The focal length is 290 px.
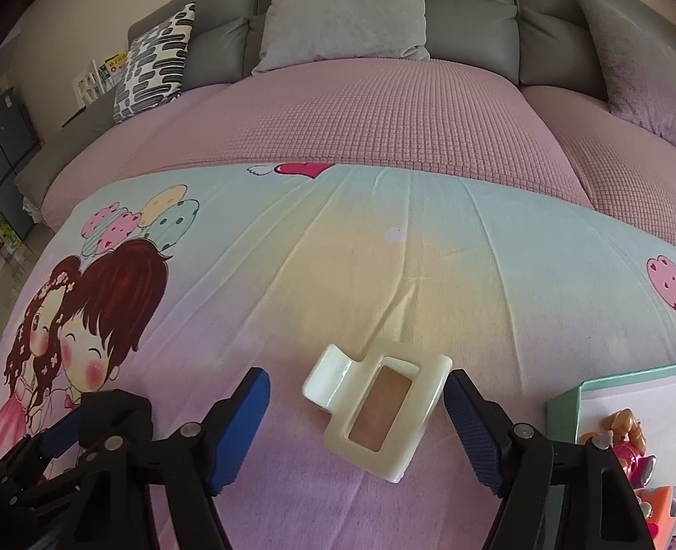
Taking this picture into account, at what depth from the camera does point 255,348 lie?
0.143m

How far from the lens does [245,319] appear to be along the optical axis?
0.506 ft

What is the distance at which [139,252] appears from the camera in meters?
0.208

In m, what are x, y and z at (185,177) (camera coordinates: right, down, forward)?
(-0.169, -0.110, 0.277)

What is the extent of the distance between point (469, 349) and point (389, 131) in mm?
239

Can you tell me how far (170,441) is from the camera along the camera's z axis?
0.216 ft

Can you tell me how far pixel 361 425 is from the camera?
10.8cm

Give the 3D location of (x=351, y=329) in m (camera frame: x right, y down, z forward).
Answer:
(0.007, 0.027, 0.141)

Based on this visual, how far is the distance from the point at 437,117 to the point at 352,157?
125 millimetres

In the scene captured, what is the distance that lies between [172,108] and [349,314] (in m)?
0.827

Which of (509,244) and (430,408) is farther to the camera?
(509,244)

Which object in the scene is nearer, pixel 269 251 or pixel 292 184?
pixel 269 251

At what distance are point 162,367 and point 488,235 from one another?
215mm

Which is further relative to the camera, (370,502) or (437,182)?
(437,182)

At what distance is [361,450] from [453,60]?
0.761 metres

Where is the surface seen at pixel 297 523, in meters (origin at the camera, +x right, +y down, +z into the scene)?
(-0.020, 0.107, 0.091)

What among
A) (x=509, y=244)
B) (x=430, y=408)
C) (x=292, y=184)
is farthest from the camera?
(x=292, y=184)

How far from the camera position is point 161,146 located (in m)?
0.399

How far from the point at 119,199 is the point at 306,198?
275 millimetres

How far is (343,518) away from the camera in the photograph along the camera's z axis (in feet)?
0.296

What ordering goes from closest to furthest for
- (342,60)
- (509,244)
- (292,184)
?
(509,244), (292,184), (342,60)

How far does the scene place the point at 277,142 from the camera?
0.298 m

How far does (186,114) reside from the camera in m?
0.479
